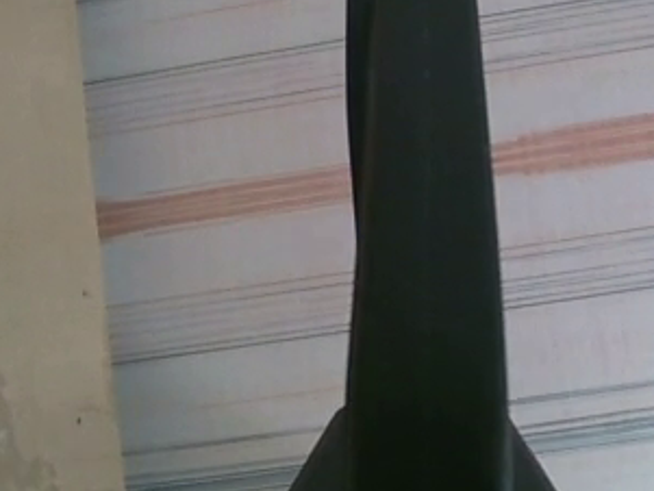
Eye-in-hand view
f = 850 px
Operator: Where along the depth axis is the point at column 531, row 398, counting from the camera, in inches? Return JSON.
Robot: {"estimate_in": 26.7}
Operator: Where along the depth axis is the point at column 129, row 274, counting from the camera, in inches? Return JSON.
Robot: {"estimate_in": 28.9}
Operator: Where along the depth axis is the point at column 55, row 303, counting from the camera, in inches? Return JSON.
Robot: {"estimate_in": 23.3}
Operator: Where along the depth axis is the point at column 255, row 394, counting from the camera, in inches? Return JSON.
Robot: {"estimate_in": 28.2}
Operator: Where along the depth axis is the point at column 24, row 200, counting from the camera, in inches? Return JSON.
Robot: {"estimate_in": 22.4}
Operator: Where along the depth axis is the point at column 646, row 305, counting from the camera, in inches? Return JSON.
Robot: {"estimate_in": 26.1}
